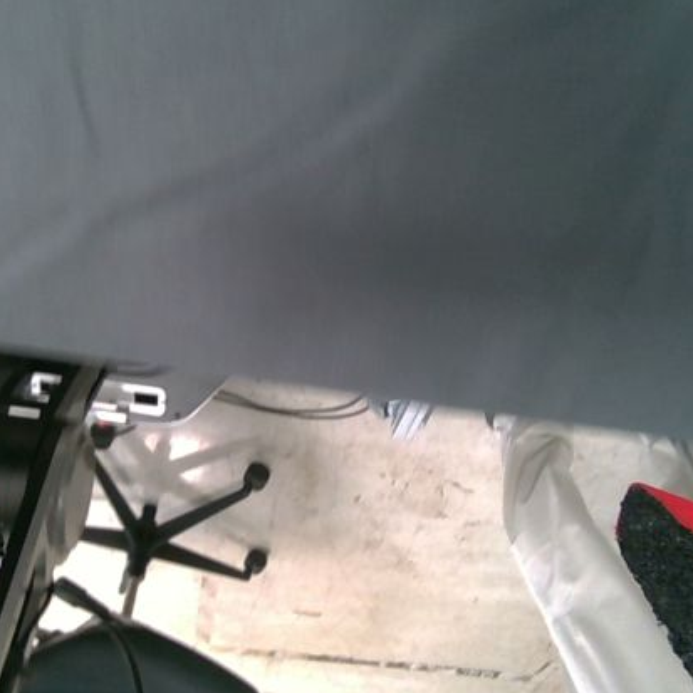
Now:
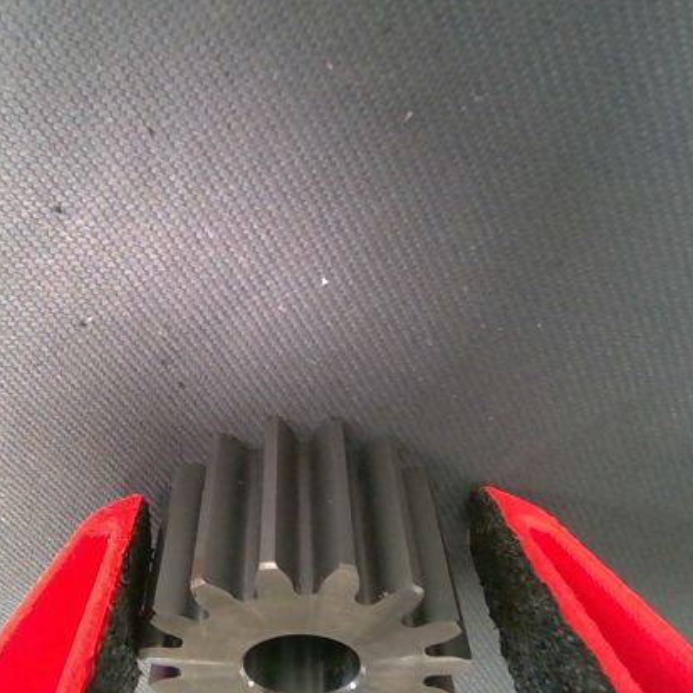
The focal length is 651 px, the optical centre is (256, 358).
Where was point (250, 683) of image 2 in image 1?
out of view
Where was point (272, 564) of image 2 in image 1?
out of view
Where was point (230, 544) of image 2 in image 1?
out of view
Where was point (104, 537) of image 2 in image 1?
on the gripper
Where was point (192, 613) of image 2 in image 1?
out of view
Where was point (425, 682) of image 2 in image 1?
out of view
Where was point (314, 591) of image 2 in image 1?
out of view
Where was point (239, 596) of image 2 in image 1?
out of view
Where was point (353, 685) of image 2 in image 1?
out of view
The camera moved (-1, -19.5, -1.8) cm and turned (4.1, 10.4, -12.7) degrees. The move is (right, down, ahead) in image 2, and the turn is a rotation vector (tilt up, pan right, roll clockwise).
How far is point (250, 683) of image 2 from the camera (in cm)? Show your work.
Match in image 1: out of view, so can't triangulate
Estimated depth ≈ 8.3 cm
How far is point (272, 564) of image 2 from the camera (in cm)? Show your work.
Match in image 1: out of view, so can't triangulate
Estimated depth ≈ 6.9 cm
